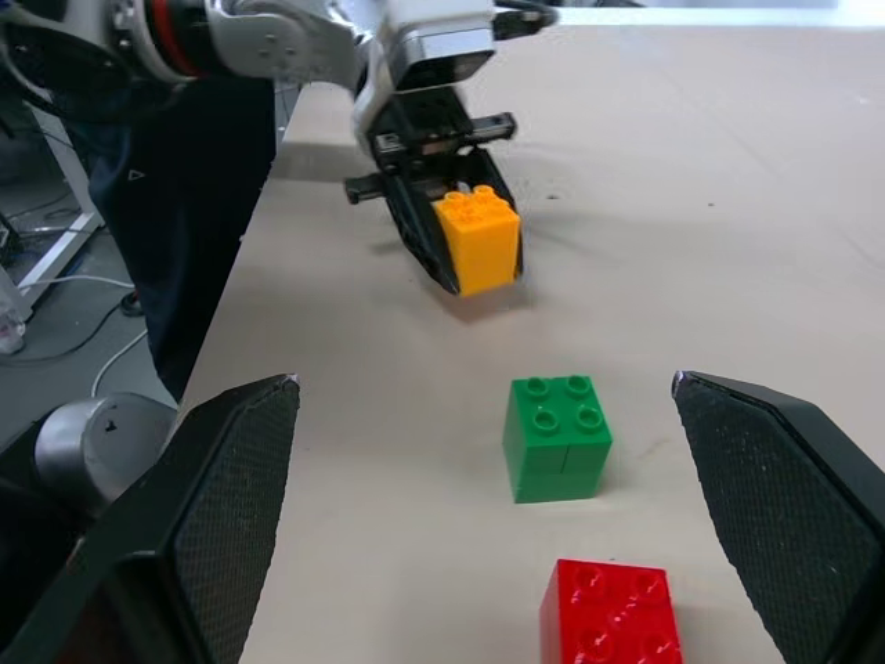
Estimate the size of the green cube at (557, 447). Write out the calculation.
Physical size: about 4.3 cm
Edges: (553, 378), (561, 498)
Apparent size = sqrt((561 - 553)^2 + (498 - 378)^2) = 120 px
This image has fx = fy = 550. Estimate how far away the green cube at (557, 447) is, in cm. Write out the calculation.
Depth = focal length * physical size / apparent size = 550 * 4.3 / 120 = 19.7 cm
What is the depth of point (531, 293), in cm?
28.2
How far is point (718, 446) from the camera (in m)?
0.09
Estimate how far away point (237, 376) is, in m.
0.25
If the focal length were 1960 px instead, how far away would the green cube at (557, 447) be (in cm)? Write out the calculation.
Depth = focal length * physical size / apparent size = 1960 * 4.3 / 120 = 70.2 cm
